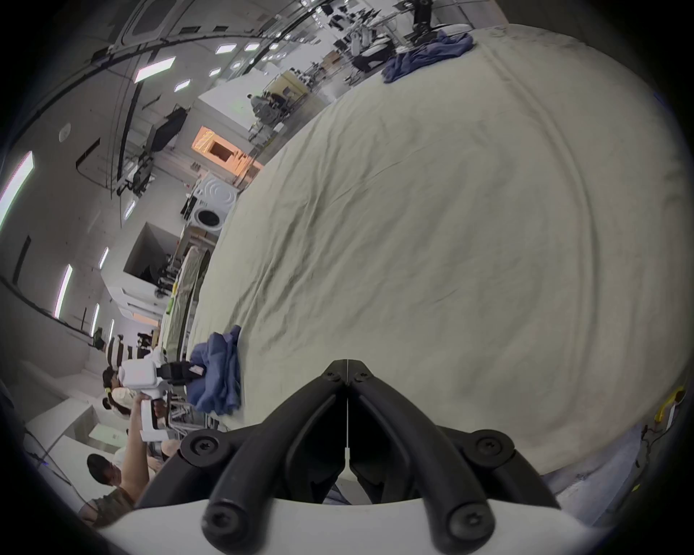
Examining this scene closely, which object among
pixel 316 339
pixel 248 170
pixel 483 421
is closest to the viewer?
pixel 483 421

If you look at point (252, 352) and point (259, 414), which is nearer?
point (259, 414)

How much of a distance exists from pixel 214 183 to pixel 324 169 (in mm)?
2851

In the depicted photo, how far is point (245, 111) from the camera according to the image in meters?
4.582

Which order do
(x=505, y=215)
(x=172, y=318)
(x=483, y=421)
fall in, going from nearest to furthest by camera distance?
(x=483, y=421) < (x=505, y=215) < (x=172, y=318)

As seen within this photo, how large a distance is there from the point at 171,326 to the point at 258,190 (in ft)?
3.968

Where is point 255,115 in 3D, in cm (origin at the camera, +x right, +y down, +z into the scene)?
(-272.6, -487.5, 447.7)

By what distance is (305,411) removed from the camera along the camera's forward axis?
0.216ft

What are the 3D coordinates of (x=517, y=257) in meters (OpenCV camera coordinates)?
(0.143, -0.018, 0.133)

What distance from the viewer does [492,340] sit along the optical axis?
0.417ft

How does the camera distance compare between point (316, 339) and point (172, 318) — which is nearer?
point (316, 339)

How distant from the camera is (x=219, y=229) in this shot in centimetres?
262.4

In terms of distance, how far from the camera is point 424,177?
0.754ft

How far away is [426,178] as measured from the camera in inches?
8.92

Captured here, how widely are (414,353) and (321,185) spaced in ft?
1.182

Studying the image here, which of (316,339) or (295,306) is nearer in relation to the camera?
(316,339)

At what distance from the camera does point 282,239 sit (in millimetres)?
408

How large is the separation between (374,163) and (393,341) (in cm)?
28.1

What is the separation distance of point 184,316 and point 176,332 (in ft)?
0.485

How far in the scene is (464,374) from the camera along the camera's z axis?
0.129 meters

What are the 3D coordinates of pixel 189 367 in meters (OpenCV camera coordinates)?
(-0.372, 0.212, 0.363)

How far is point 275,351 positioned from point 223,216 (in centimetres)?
284.1

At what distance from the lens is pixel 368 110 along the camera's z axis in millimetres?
427
